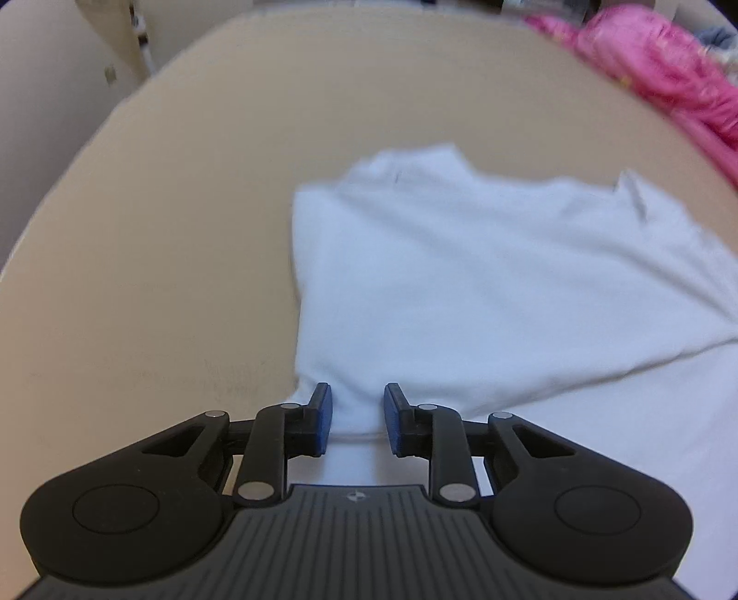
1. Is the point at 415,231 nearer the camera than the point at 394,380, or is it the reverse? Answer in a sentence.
The point at 394,380 is nearer.
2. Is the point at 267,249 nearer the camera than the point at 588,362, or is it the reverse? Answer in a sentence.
The point at 588,362 is nearer.
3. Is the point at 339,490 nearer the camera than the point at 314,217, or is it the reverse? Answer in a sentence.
The point at 339,490 is nearer.
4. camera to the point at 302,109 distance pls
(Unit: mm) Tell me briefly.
Around 369 millimetres.
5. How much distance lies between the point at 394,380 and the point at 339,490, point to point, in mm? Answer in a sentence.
I get 104 millimetres.
